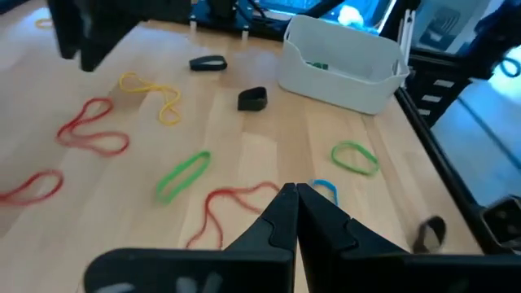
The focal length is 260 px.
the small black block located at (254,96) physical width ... 4.1 centimeters
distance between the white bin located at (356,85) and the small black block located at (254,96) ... 15.7 centimeters
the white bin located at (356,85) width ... 18.1 centimeters
